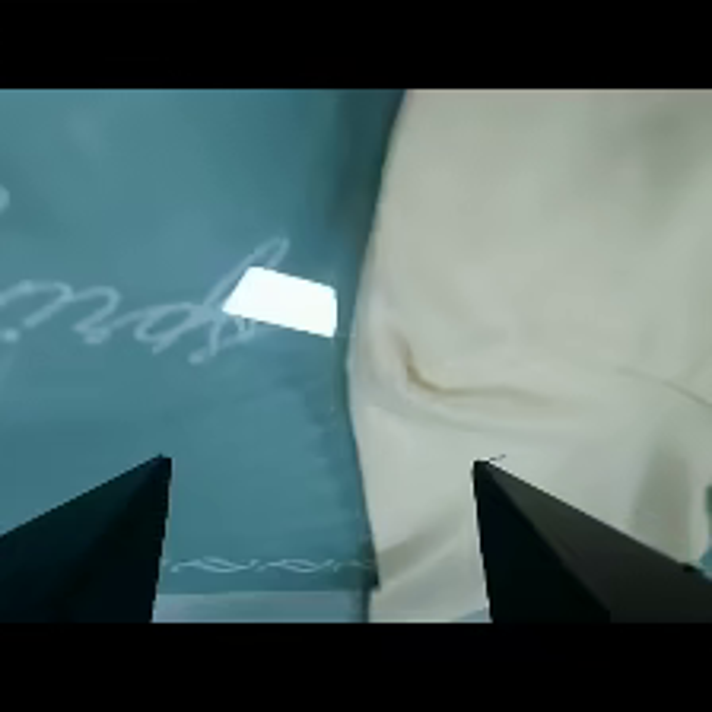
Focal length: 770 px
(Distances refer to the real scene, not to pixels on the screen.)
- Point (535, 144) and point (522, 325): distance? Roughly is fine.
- 0.07m
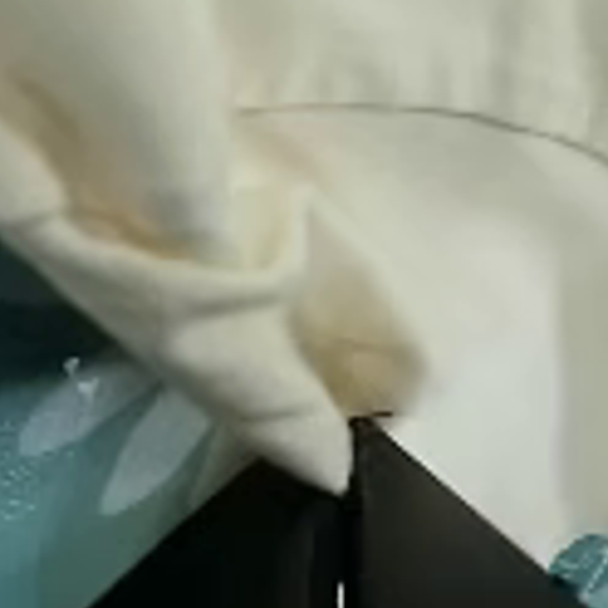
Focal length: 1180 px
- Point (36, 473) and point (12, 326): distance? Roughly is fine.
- 0.03m
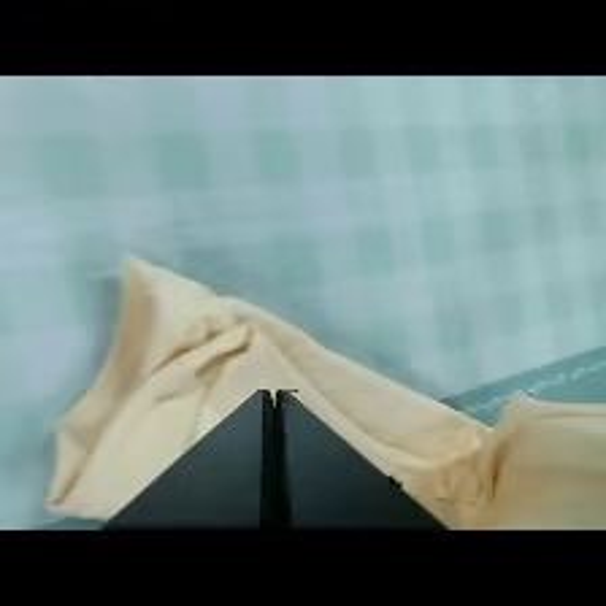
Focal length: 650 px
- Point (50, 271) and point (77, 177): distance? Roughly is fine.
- 0.06m
